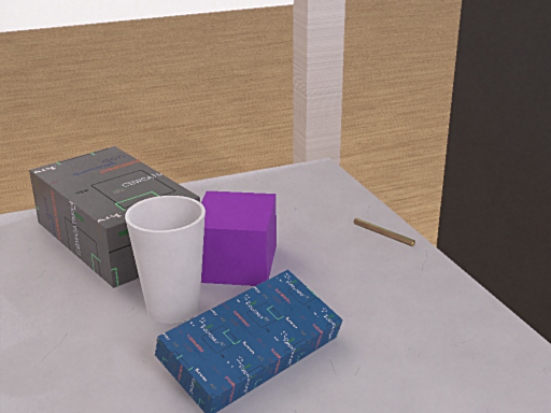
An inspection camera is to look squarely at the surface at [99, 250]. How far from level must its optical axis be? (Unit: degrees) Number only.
0
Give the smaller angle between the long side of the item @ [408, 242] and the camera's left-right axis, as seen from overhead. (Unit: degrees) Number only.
42
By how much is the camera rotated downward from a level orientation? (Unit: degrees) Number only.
27
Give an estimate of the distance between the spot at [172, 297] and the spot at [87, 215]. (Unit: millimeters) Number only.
140
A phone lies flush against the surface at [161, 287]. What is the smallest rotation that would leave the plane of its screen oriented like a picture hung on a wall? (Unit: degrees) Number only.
6
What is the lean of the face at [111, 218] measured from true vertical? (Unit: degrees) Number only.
90
